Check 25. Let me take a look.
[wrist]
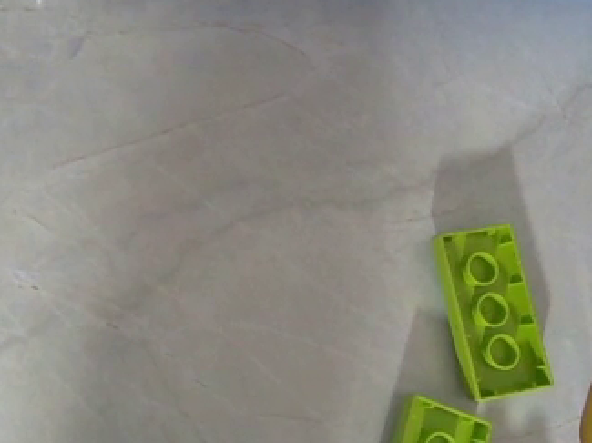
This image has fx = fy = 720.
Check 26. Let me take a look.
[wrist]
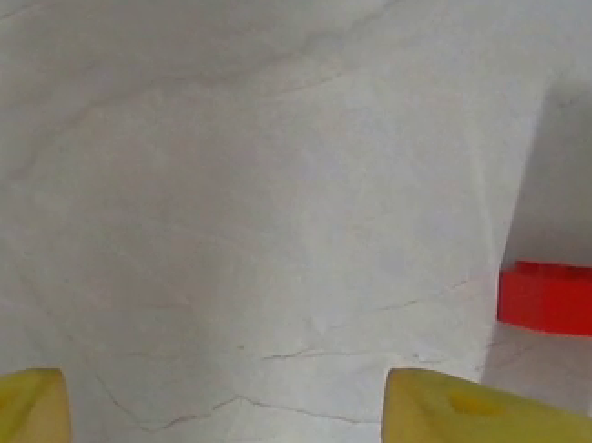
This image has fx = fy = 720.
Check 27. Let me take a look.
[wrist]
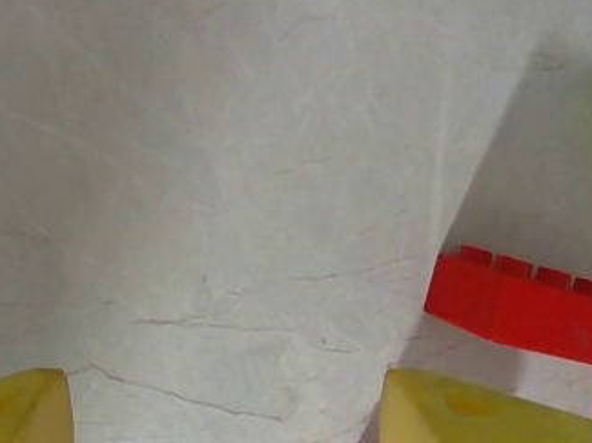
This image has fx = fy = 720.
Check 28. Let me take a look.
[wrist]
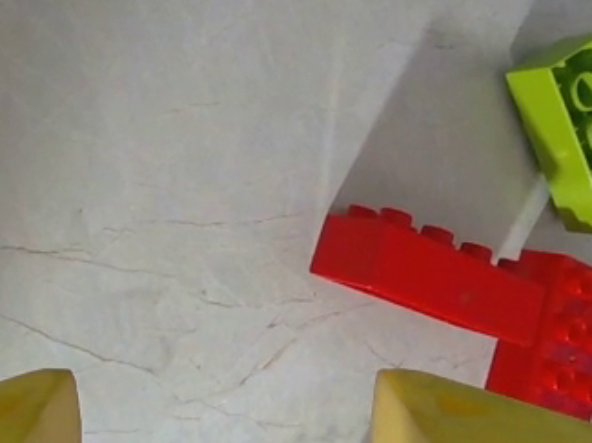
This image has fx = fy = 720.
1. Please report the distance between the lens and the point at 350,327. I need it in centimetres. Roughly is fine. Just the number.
23
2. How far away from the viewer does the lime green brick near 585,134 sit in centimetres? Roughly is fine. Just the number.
25
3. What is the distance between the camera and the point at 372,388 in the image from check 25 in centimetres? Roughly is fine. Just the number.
29
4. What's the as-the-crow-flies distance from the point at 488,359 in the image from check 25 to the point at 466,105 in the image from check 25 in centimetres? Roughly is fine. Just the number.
11
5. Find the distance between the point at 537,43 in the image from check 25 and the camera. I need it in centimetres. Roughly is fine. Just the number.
34
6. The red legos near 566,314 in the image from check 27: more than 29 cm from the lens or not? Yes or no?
No
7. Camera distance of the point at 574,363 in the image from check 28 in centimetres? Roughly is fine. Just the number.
25
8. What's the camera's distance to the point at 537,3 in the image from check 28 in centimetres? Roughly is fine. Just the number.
27
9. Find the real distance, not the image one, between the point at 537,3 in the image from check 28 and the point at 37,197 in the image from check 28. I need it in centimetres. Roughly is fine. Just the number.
19
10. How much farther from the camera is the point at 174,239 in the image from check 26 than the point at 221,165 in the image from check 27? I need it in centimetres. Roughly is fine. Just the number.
6
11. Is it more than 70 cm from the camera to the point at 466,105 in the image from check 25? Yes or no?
No
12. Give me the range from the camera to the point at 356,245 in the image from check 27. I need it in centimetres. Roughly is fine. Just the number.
22
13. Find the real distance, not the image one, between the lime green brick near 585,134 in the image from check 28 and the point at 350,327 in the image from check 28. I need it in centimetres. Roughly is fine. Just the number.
10
